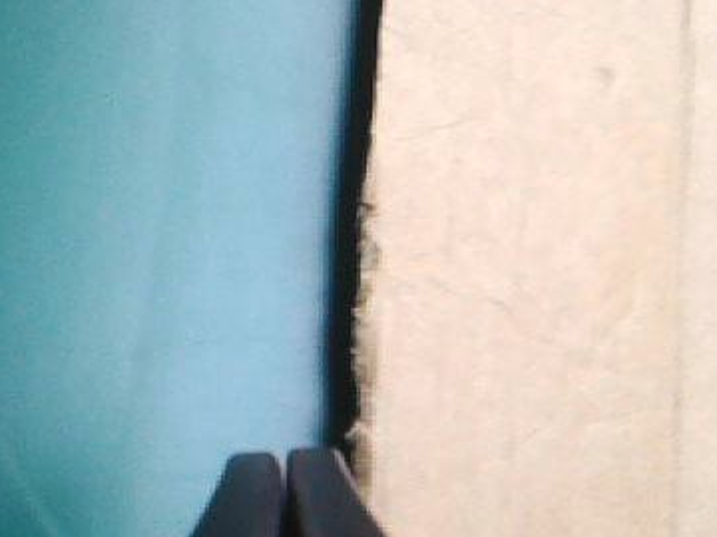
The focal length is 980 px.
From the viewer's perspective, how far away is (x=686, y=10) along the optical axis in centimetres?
30.1

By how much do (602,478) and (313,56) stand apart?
0.433 ft

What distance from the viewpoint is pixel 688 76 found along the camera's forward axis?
29.6 centimetres

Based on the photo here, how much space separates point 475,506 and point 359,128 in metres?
0.10

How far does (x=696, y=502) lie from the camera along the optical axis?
275 millimetres

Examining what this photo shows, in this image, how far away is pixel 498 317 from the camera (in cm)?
25.8

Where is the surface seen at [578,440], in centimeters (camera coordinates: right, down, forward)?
(5.6, 4.4, 26.1)

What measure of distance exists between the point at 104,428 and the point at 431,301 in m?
0.09

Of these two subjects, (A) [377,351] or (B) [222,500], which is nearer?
(B) [222,500]

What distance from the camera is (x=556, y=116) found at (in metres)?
0.28

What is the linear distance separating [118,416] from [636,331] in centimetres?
14.0

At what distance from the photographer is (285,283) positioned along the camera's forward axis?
238 mm

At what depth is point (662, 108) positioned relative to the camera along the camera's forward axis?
0.946 feet

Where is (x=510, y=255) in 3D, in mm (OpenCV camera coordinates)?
(40, -3, 262)

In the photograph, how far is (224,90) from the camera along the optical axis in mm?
241

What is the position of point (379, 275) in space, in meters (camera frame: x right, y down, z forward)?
(0.005, 0.002, 0.247)

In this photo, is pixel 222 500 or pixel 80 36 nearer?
pixel 222 500

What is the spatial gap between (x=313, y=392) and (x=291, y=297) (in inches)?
0.93

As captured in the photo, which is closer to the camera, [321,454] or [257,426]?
[321,454]

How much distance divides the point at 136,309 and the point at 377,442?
0.07m

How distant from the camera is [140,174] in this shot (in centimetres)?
22.9
